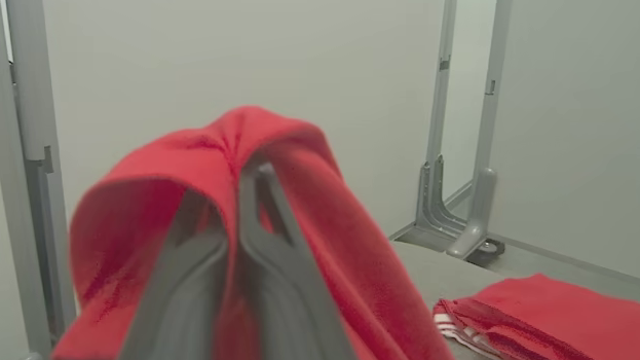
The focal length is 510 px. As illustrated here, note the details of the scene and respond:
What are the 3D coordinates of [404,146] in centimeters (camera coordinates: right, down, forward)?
(18.8, -7.6, 120.7)

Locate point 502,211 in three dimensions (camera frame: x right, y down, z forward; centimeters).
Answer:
(39.4, 6.5, 121.1)

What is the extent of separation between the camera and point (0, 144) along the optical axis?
51.6cm

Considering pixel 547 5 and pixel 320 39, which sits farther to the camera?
pixel 547 5

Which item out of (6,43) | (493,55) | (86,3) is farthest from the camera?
(493,55)

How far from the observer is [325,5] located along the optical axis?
86.5cm

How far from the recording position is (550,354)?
0.441 meters

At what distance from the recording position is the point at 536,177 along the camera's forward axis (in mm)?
1139

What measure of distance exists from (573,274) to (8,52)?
1.122 meters

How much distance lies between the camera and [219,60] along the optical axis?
0.721 meters

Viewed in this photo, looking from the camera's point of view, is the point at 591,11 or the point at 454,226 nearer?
the point at 591,11

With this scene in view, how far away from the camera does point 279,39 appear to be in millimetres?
804

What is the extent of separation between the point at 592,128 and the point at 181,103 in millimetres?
784

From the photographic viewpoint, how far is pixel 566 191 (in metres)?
1.112

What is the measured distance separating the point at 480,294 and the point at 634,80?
67.0 centimetres

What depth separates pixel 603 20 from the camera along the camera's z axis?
96.6 centimetres

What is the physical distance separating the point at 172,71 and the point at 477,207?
0.818 meters
